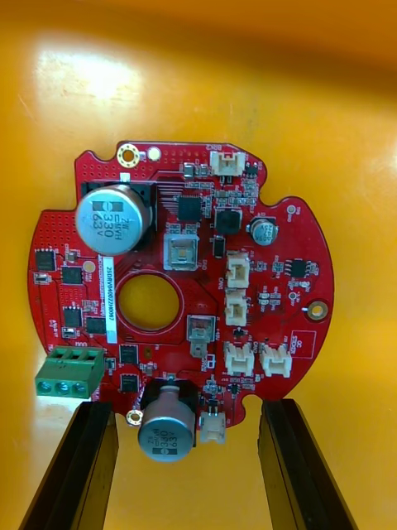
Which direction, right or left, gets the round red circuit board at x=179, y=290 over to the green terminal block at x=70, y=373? left
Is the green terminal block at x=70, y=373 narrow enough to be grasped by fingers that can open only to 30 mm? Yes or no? yes
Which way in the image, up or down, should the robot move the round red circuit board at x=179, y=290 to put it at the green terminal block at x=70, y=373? down
